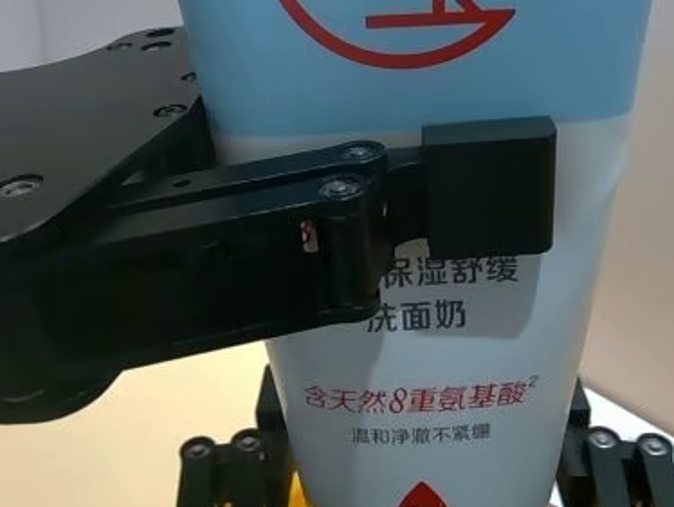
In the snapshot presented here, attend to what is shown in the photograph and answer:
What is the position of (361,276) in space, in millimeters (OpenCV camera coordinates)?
(3, 3, 89)

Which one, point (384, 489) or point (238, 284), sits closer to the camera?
point (238, 284)

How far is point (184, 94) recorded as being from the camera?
0.106m

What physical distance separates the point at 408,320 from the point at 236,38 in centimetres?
4.8

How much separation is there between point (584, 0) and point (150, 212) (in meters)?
0.057

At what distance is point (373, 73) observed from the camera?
88mm

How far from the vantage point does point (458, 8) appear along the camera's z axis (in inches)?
3.22

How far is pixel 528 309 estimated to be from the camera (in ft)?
0.354

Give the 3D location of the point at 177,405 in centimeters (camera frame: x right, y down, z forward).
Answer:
(-9.5, 9.1, 43.0)

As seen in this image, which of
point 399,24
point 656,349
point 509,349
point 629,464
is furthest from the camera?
point 656,349

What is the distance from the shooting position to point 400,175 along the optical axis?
89 millimetres

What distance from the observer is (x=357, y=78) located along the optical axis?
0.291 feet

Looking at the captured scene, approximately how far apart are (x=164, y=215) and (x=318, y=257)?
0.019 m

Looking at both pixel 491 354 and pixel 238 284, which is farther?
pixel 491 354

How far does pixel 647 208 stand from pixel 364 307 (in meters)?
0.351

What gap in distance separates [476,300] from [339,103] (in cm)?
3.7

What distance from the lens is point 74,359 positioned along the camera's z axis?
87 mm

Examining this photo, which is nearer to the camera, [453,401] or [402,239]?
[402,239]

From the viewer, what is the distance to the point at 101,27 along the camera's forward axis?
2.164 feet

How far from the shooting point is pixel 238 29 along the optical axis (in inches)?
3.48

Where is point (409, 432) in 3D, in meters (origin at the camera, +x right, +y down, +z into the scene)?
(0.013, 0.030, 0.120)

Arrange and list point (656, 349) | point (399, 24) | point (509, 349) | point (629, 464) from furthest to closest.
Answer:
point (656, 349), point (629, 464), point (509, 349), point (399, 24)

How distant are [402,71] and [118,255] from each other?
0.040 m
